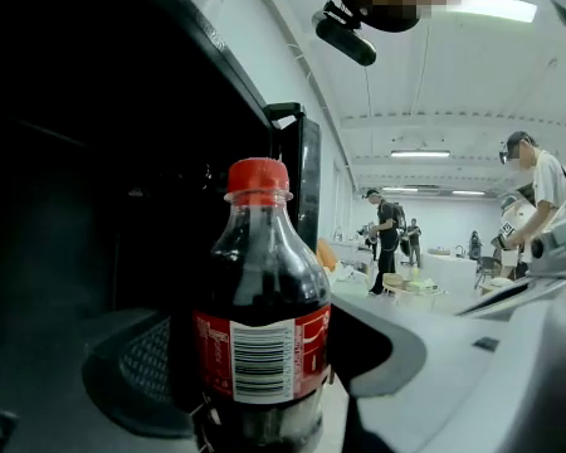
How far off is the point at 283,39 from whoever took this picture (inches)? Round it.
52 inches.
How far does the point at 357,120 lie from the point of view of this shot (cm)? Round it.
282 centimeters.
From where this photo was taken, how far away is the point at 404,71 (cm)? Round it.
165 centimeters.
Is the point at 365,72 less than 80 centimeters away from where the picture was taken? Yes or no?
No.
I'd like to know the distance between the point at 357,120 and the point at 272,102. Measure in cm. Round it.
225 centimeters.
